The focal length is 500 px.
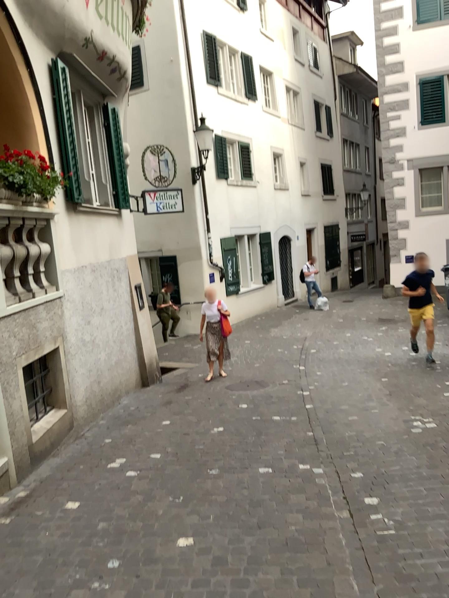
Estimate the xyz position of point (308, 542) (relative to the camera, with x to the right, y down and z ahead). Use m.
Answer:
(0.50, 1.46, 2.99)

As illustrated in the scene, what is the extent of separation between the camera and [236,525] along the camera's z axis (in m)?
3.24

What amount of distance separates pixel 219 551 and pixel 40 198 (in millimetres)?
3400

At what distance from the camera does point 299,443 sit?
4.76 meters

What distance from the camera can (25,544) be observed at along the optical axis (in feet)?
10.2

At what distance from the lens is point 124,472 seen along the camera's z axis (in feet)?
13.9

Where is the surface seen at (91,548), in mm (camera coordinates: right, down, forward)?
(-807, 1516, 3012)

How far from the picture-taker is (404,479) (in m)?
3.78

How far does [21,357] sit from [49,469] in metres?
1.01

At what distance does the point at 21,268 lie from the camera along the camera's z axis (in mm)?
4586

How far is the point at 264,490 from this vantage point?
12.4 feet

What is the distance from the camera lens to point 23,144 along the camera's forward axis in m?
4.98

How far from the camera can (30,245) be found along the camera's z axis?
4695 millimetres

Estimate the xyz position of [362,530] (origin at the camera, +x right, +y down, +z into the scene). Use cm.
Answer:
(84, 144, 308)

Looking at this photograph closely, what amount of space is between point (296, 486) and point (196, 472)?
2.87 feet
